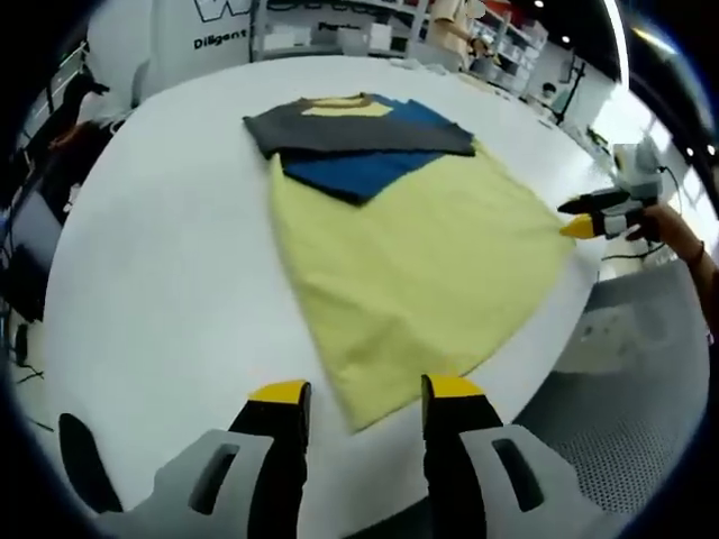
**Question:** What's the spatial distance between point (x=430, y=230) and the grey sleeve at (x=360, y=131)?
A. 0.171 metres
B. 0.357 metres
**Answer:** A. 0.171 metres

**Question:** What's the spatial distance between point (x=569, y=253) and point (x=374, y=101)?
A. 0.399 metres
B. 0.161 metres
C. 0.254 metres
D. 0.102 metres
**Answer:** A. 0.399 metres

**Question:** What's the spatial distance between point (x=303, y=282) and point (x=348, y=266)?
A. 0.018 metres
B. 0.033 metres
**Answer:** B. 0.033 metres

**Question:** What's the spatial distance between point (x=262, y=393) and point (x=488, y=172)?
A. 0.188 metres
B. 1.198 metres
C. 0.646 metres
D. 0.349 metres
**Answer:** D. 0.349 metres

